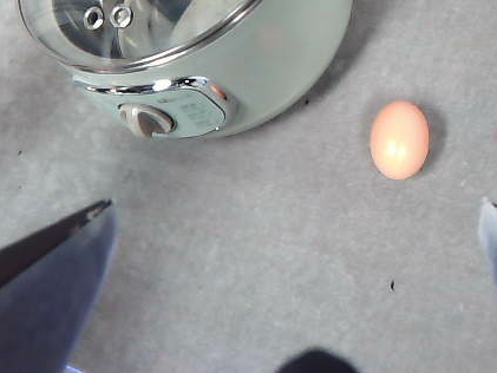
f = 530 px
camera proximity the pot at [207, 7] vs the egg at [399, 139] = egg
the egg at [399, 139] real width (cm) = 4.2
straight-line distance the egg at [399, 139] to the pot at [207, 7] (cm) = 23.3
